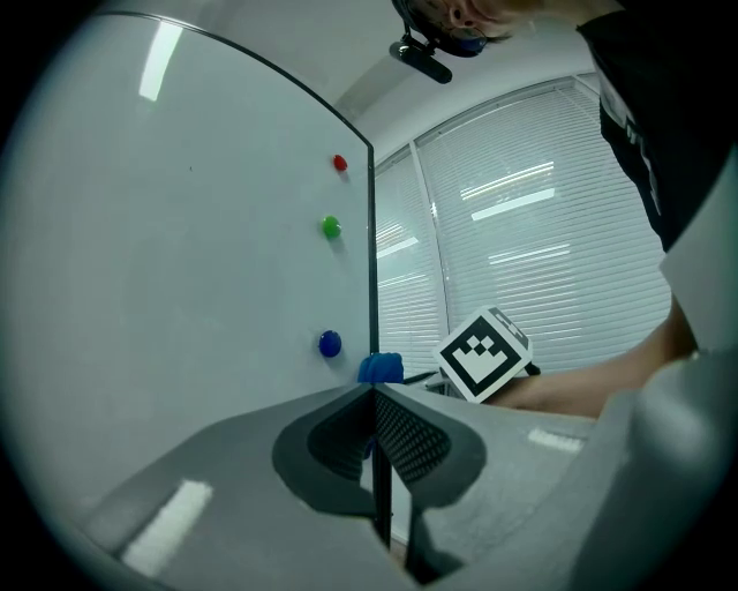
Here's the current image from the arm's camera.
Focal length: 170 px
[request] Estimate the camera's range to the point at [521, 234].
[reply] Relative to the camera, the point at [521, 234] sits at a depth of 48.5 centimetres.
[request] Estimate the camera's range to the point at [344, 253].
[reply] Relative to the camera, the point at [344, 253] sits at a depth of 22.5 centimetres.
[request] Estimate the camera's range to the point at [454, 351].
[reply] Relative to the camera, the point at [454, 351] sits at a depth of 13.9 centimetres.
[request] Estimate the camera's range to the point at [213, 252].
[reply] Relative to the camera, the point at [213, 252] sits at a depth of 10.8 centimetres.
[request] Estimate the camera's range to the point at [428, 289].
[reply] Relative to the camera, the point at [428, 289] sits at a depth of 72.3 centimetres.
